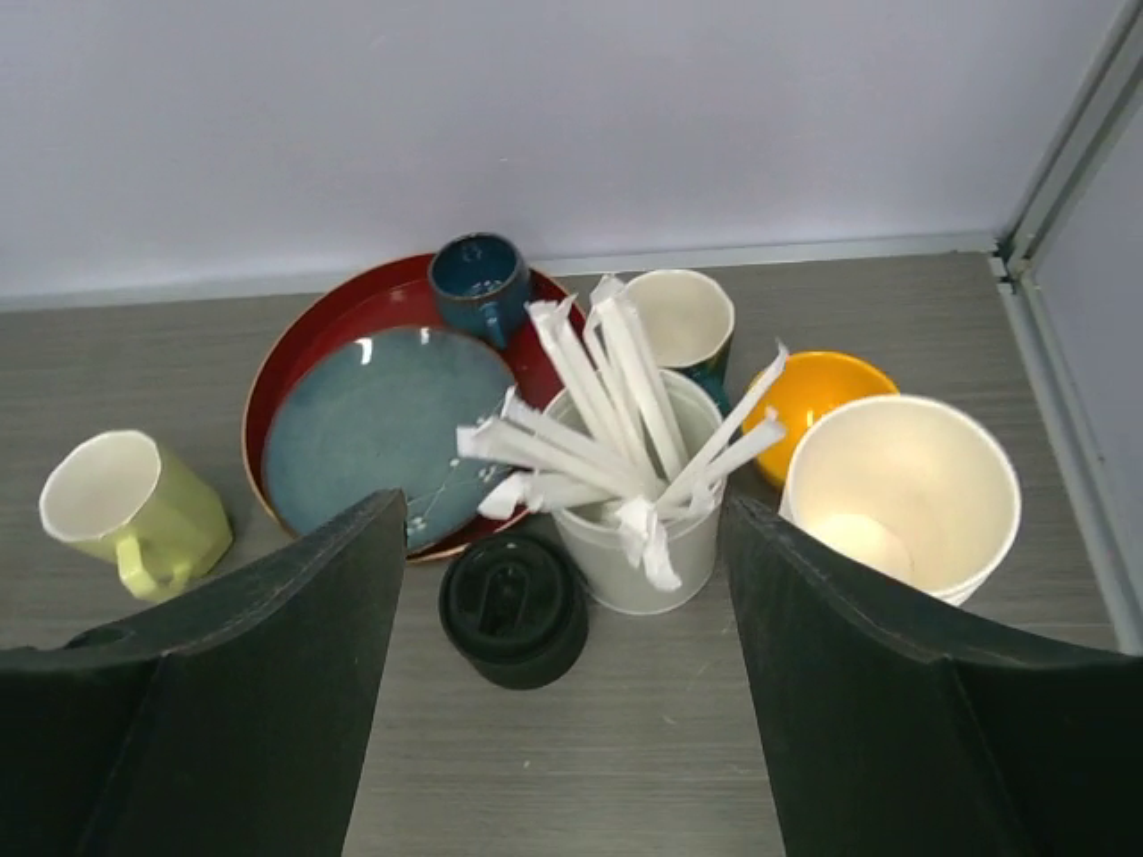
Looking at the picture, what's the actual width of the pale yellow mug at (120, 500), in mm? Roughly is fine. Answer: 79 millimeters.
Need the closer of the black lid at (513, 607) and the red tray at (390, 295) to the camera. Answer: The black lid.
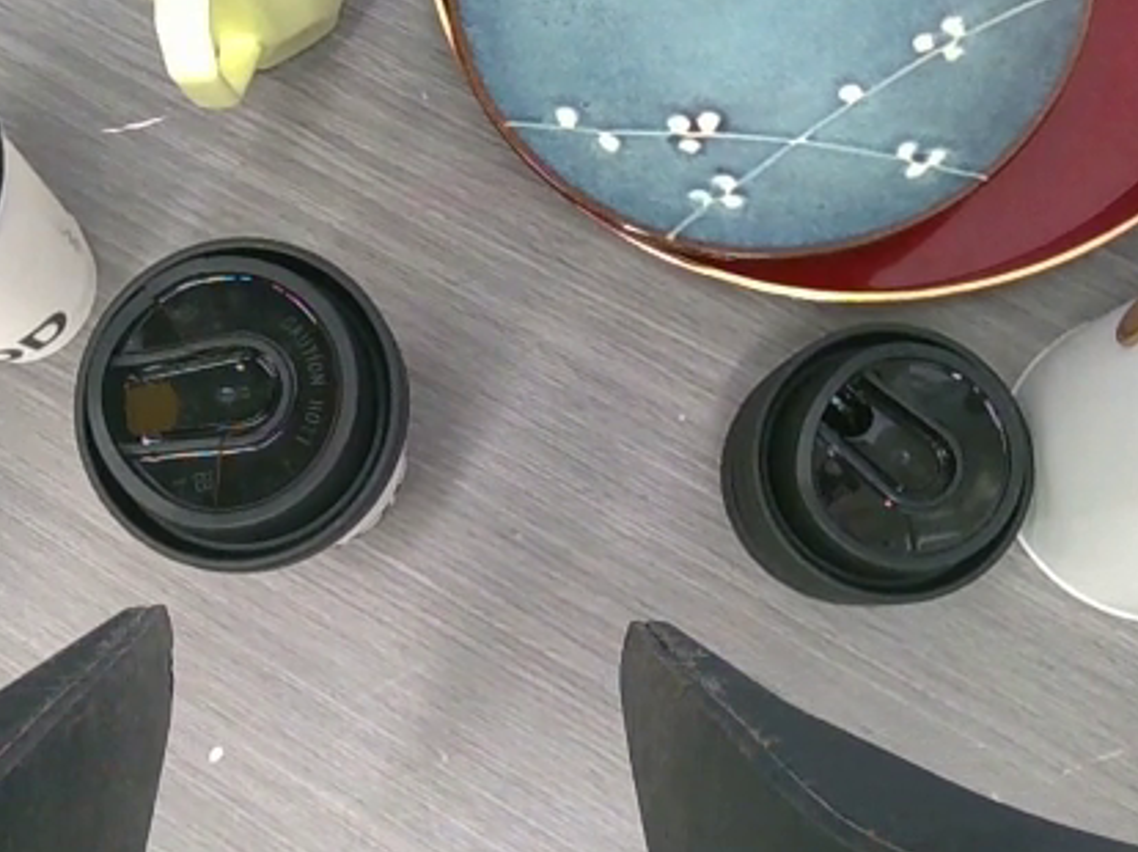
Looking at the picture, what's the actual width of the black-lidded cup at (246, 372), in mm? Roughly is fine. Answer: 84 millimeters.
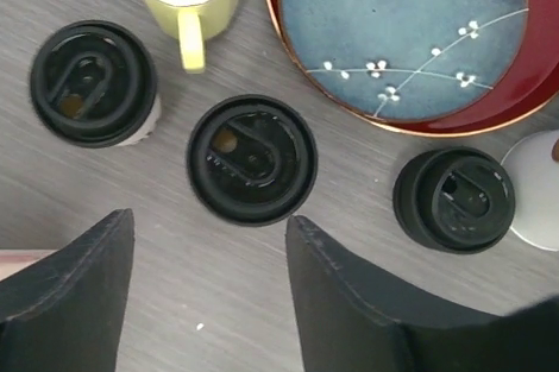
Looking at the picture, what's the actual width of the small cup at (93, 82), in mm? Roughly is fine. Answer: 83 millimeters.
